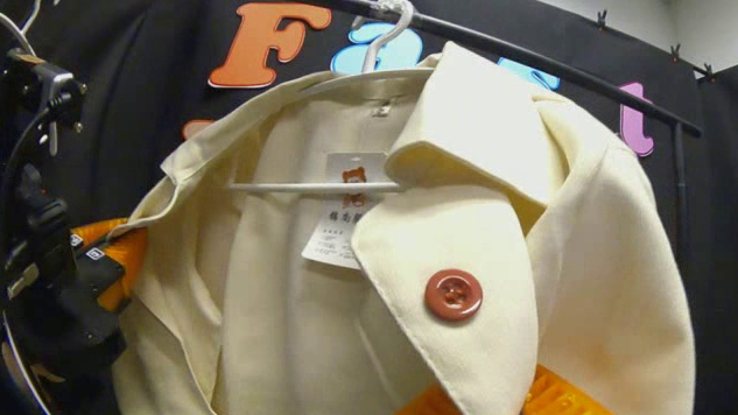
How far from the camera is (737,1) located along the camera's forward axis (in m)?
1.198

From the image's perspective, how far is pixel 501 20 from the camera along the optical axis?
3.218 ft

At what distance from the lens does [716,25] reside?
1.425 metres

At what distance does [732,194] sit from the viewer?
84.2cm

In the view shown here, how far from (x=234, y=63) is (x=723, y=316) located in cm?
173.3

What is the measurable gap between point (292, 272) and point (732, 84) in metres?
1.724

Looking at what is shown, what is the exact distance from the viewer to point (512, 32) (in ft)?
3.189

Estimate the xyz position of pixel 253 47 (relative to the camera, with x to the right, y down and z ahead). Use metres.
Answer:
(-0.337, -0.453, 0.871)

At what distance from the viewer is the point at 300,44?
0.892 metres

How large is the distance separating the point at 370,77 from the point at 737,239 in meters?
1.347

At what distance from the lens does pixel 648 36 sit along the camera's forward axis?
6.502 feet

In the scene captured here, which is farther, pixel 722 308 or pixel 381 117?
pixel 722 308

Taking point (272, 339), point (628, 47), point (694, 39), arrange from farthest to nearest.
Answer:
point (694, 39) > point (628, 47) > point (272, 339)

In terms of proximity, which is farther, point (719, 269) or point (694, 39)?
point (694, 39)

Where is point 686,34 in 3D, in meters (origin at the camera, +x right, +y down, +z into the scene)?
(2.257, -1.519, 1.734)

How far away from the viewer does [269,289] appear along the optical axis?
297mm

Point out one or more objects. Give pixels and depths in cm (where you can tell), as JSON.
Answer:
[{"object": "red-brown button", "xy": [452, 295]}, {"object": "cream jacket", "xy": [304, 318], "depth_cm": 27.2}, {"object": "black rail", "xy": [491, 43], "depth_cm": 31.4}, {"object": "white hanger", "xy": [328, 188]}]

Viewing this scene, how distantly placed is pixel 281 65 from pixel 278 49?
0.054 metres
